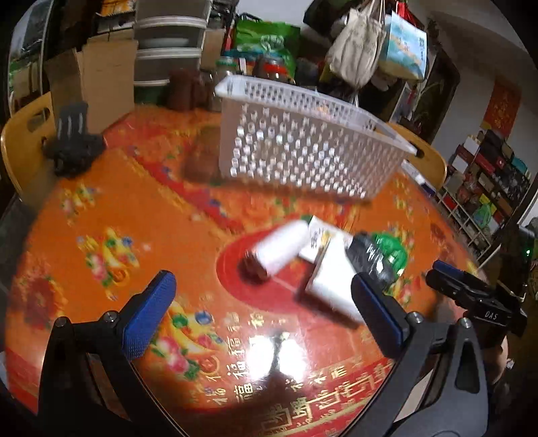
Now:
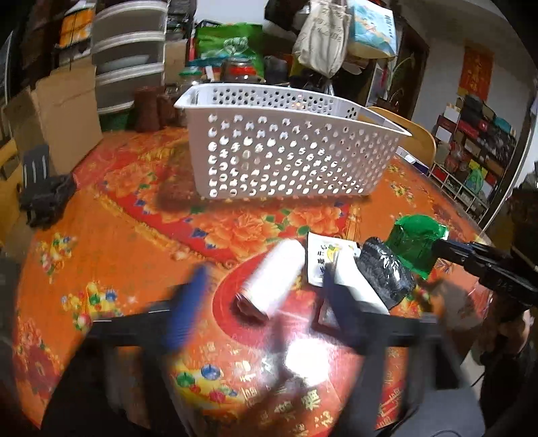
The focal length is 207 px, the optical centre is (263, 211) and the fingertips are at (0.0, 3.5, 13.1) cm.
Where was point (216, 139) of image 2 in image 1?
[243, 127]
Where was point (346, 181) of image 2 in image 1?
[350, 182]
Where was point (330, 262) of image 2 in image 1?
[322, 246]
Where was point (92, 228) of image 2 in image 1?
[117, 184]
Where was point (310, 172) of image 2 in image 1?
[319, 168]
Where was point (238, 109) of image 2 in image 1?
[266, 103]
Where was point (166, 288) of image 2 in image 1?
[179, 242]
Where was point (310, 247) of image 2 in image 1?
[309, 231]
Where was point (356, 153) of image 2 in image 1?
[362, 159]
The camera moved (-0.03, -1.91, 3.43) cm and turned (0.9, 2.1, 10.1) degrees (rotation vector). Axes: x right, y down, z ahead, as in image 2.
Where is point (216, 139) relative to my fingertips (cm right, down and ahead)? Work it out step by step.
Match in image 1: (243, 127)
Lens distortion: small
With the camera's turn undone = (243, 127) rotated by (-0.9, -2.1, -10.1) degrees = (221, 136)
Shift in x = 221 − 216 = 5 px, too small to triangulate
Depth ≈ 18.7 cm
Right of the camera ≈ -4.5 cm
Down from the camera ≈ -6.9 cm
From the fingertips = (right, down, depth) − fingertips = (-4.5, -6.9, 18.7) − (0.0, 3.5, 13.1) = (-4.5, -10.4, 5.6) cm
Would the fingertips close on that exact spot? no
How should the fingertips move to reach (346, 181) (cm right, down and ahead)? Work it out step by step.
Match in image 1: (350, 182)
Lens distortion: too large to triangulate
Depth ≈ 26.0 cm
Right of the camera ≈ 11.1 cm
Down from the camera ≈ -4.1 cm
From the fingertips = (right, down, depth) − fingertips = (11.1, -4.1, 26.0) − (0.0, 3.5, 13.1) = (11.1, -7.6, 12.9) cm
Would the fingertips close on that exact spot? no
